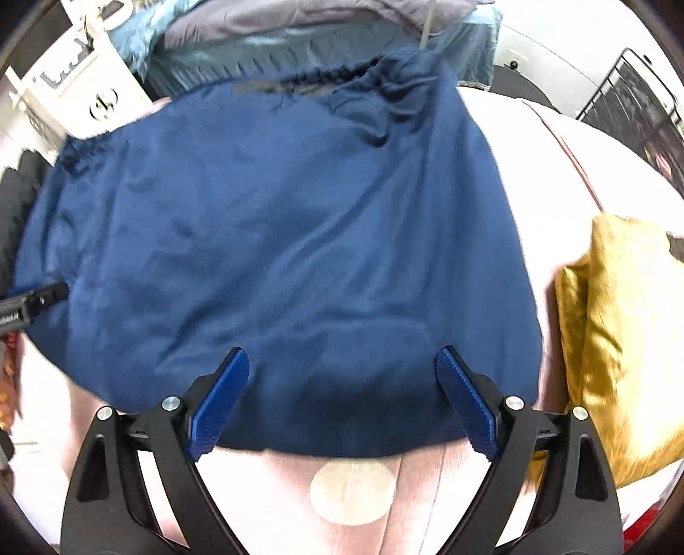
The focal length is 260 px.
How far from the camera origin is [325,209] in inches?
6.75

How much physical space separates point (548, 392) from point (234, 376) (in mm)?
262

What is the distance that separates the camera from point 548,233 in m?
0.202

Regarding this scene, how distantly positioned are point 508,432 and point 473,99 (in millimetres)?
387

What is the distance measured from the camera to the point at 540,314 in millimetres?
187

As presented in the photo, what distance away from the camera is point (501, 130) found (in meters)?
0.247

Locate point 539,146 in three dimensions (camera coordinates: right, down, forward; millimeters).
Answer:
(259, -171, 236)

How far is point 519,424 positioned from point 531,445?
0.40 inches

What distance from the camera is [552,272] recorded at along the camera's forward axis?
19.1 cm

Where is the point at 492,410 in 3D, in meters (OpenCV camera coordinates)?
(0.050, 0.044, 0.067)

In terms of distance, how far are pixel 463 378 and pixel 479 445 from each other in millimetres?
29

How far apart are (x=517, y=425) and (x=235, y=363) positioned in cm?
10.9

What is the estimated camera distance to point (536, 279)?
7.63 inches

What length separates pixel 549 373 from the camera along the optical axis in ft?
0.577

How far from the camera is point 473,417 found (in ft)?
0.250

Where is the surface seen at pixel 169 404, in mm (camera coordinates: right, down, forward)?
(-57, 42, 66)

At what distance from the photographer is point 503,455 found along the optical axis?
4.8cm
